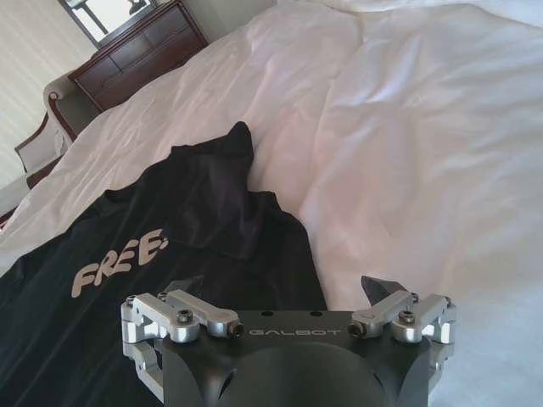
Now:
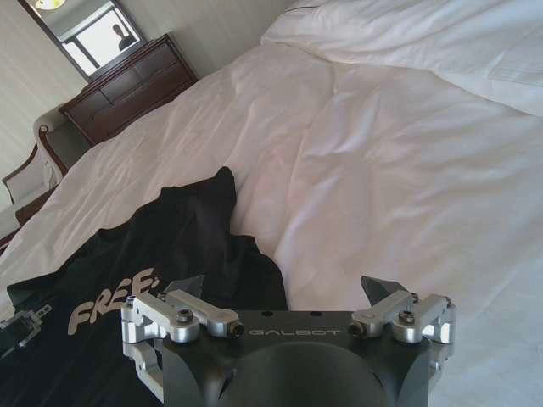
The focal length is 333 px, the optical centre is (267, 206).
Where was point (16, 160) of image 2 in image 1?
[28, 129]
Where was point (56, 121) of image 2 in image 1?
[66, 89]
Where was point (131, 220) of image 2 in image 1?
[140, 181]
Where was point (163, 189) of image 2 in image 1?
[173, 148]
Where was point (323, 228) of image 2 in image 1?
[357, 182]
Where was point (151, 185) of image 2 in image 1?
[161, 145]
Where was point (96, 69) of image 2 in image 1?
[105, 34]
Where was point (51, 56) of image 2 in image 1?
[60, 21]
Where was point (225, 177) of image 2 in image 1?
[240, 133]
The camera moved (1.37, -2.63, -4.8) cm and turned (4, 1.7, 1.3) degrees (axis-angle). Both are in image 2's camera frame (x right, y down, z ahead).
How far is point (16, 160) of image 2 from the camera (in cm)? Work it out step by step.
Same point in image 1: (28, 129)
Lens distortion: small
With the camera's turn undone = (28, 129) rotated by (-4, -1.7, -1.3) degrees = (15, 157)
Shift in y = 157 - 160 = -3 px, too small to triangulate
Depth by eye: about 346.1 cm
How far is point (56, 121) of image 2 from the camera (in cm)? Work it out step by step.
Same point in image 1: (66, 89)
Lens distortion: small
With the camera's turn undone = (66, 89) rotated by (-4, -1.7, -1.3) degrees = (54, 117)
Shift in y = 117 - 121 = -4 px, too small to triangulate
Depth by eye: about 280.9 cm
